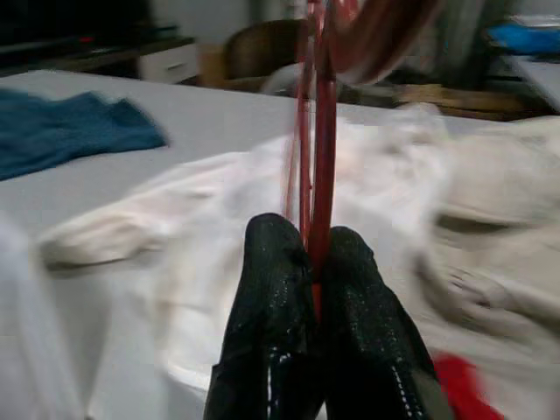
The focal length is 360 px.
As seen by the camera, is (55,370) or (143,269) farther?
(143,269)

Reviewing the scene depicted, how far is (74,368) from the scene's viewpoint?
0.769 feet

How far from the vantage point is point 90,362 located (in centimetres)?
23.8

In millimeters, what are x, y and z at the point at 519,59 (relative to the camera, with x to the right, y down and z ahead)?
(768, -479, 1130)

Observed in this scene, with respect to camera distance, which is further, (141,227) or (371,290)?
(141,227)

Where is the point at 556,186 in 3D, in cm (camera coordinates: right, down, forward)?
(20.8, -1.6, 26.6)

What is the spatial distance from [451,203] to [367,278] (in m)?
0.218

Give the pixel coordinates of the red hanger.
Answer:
[318, 132]

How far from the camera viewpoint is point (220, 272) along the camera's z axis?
8.67 inches

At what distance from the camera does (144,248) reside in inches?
12.74

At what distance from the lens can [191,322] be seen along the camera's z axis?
0.695 ft

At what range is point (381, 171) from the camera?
0.269 metres

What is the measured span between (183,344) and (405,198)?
165 millimetres

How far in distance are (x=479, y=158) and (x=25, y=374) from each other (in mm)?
380

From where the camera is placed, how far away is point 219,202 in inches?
10.70

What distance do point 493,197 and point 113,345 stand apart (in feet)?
0.992

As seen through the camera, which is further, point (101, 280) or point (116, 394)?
point (101, 280)

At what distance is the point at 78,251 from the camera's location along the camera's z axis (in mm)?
313
